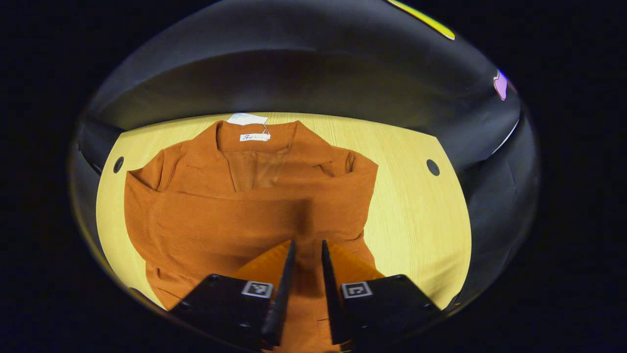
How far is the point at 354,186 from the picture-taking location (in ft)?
0.734

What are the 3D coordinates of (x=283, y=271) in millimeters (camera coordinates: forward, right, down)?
(89, -20, 71)

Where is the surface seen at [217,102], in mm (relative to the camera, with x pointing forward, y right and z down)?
(254, -205, -189)

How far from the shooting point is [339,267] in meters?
0.095

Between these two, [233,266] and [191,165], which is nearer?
[233,266]

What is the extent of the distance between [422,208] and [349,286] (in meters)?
0.255

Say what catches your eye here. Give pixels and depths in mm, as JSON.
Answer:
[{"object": "orange garment", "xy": [235, 211], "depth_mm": 194}]

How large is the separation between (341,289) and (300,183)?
17.3 centimetres

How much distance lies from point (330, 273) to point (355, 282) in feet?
0.067

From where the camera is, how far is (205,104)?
0.819 ft

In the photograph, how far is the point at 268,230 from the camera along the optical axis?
18.7 centimetres

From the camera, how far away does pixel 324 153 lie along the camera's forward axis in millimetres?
249

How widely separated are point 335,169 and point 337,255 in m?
0.155

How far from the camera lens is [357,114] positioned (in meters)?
0.327

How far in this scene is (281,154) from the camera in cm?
24.5

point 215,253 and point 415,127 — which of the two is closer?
point 215,253

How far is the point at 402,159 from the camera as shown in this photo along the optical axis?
0.289 meters

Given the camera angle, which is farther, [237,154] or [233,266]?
[237,154]
